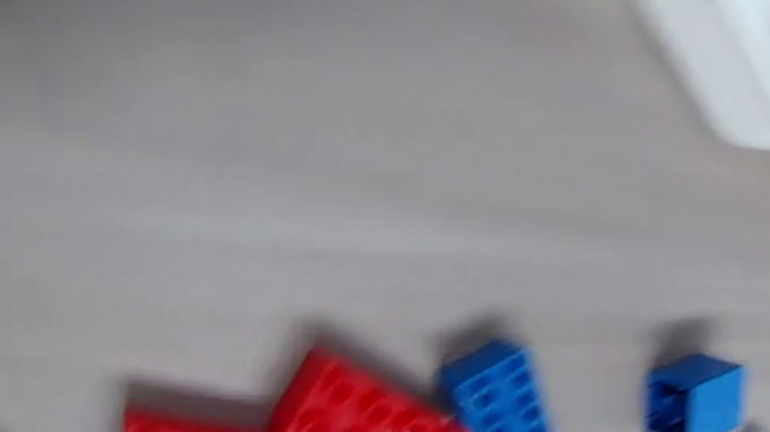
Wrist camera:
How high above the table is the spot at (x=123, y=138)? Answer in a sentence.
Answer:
Measured up from the table, the spot at (x=123, y=138) is at 0.0 cm.
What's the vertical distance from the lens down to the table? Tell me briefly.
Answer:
The camera is 22.4 cm above the table.
